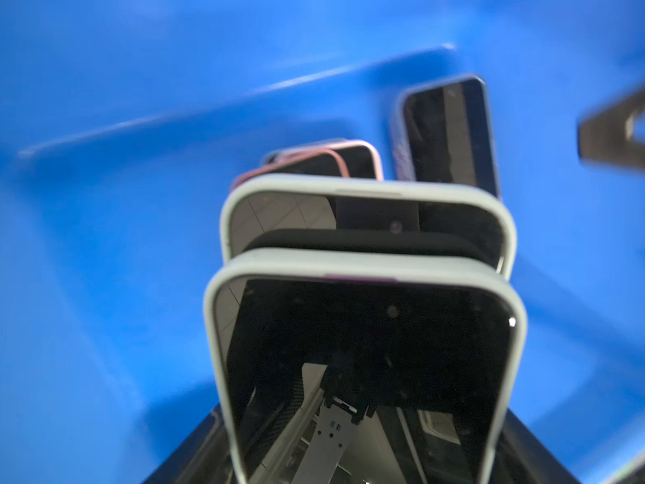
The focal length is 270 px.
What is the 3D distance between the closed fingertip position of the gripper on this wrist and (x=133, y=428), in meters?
0.200

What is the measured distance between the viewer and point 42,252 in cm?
18.7

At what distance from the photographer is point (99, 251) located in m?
0.193

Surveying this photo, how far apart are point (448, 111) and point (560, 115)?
0.072m

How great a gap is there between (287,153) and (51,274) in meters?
0.166

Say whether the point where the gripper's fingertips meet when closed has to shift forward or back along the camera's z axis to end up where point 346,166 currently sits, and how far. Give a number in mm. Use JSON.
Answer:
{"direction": "forward", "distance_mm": 85}

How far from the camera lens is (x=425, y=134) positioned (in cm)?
18.9

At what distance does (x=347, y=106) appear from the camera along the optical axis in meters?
0.208

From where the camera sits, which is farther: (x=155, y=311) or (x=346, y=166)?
(x=155, y=311)

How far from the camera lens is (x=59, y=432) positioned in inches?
7.86

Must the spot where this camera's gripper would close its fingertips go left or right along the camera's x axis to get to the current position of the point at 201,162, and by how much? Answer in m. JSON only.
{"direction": "left", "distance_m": 0.092}

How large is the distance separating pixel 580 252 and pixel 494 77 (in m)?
0.140

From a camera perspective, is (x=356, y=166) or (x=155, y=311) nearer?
(x=356, y=166)

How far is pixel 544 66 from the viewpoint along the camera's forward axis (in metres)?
0.167

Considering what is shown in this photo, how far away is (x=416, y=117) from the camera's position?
0.616ft

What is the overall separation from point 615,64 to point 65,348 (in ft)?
1.224

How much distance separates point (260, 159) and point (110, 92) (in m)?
0.094

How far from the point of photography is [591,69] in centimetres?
14.6

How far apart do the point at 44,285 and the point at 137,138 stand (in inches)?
4.12

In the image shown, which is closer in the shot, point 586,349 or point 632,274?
point 632,274

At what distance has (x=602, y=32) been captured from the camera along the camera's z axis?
0.450ft

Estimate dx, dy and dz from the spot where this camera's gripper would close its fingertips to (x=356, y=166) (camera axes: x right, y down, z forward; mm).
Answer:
(14, -98, 87)

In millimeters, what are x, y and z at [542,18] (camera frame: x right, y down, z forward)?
(141, -134, 160)

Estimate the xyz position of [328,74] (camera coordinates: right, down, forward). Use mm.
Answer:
(5, -117, 203)

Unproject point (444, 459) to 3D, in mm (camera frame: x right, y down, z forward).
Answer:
(29, 48, 61)
